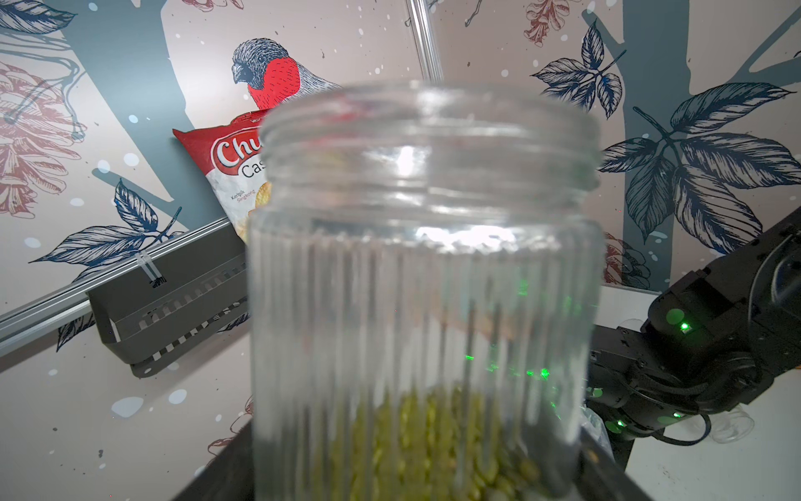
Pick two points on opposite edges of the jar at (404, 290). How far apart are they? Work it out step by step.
Real size: about 8.6 cm
Opposite edges: (249, 292), (598, 289)
Size in pixels = sqrt((598 - 249)^2 + (292 - 289)^2) = 349 px
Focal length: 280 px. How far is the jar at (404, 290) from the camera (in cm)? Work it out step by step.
Distance from the camera = focal length * real size / size in pixels = 280 * 8.6 / 349 = 6.9 cm
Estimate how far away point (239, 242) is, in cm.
47.1
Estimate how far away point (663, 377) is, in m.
0.240
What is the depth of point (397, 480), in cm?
6.2
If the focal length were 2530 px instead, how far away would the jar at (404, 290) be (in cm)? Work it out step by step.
Distance from the camera = focal length * real size / size in pixels = 2530 * 8.6 / 349 = 62.3 cm
